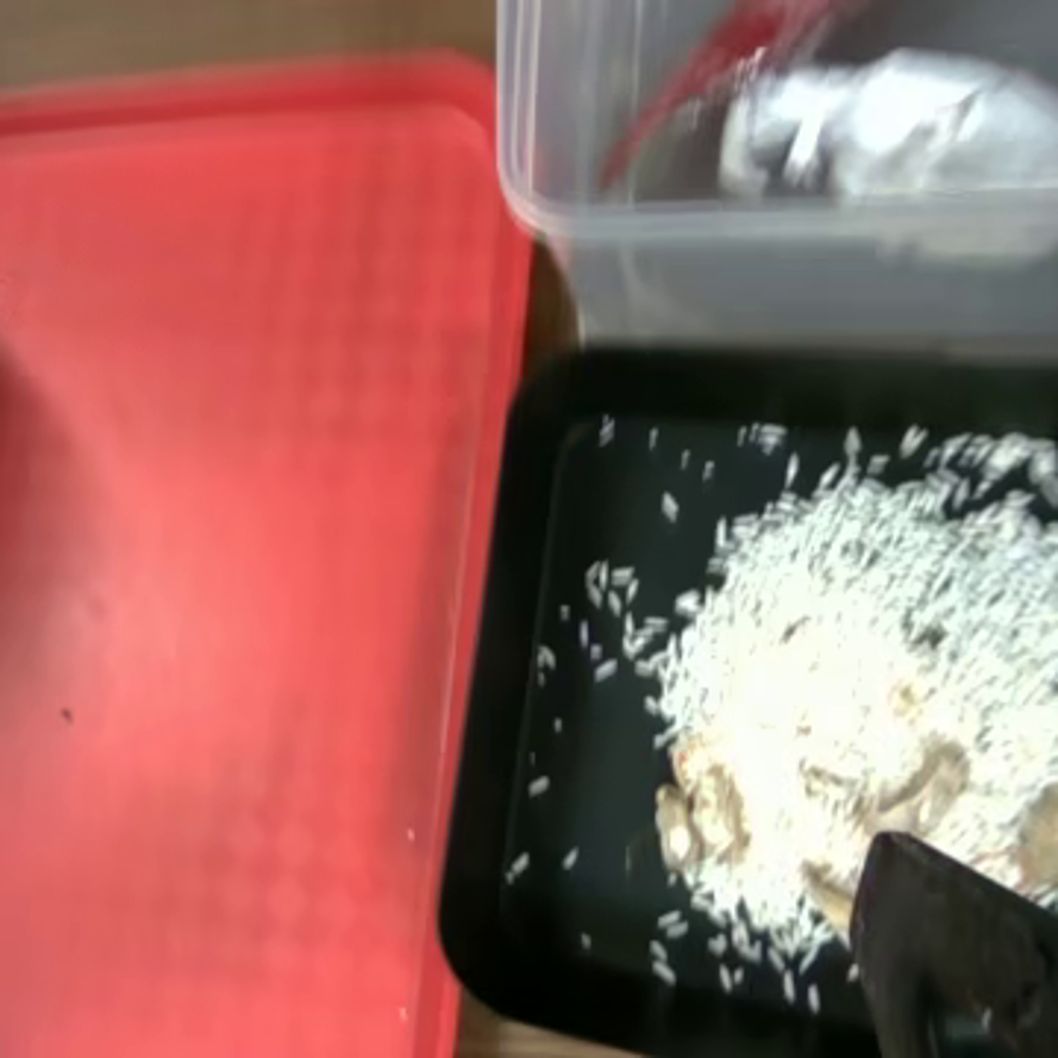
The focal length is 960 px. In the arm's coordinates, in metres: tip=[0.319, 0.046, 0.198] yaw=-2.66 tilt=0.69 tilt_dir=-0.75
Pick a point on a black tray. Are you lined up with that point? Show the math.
Black tray: pixel (577, 495)
Spot straight below the gripper: (578, 780)
Offset right in the image ~ 0.003 m
Offset up in the image ~ 0.089 m
Image right, in the arm's axes = (cos(yaw), sin(yaw)) = (cos(-2.66), sin(-2.66)) = (-0.886, -0.463)
Image up, in the arm's axes = (-sin(yaw), cos(yaw)) = (0.463, -0.886)
Move = offset right * image right + offset up * image up = 0.003 * (-0.886, -0.463) + 0.089 * (0.463, -0.886) = (0.039, -0.080) m
New position = tip + move = (0.319, 0.046) + (0.039, -0.080) = (0.358, -0.034) m
Length of the move = sqrt(0.039**2 + (-0.080)**2) = 0.089 m
Lined up (within 0.02 m)? 0.089 >= 0.02, so no
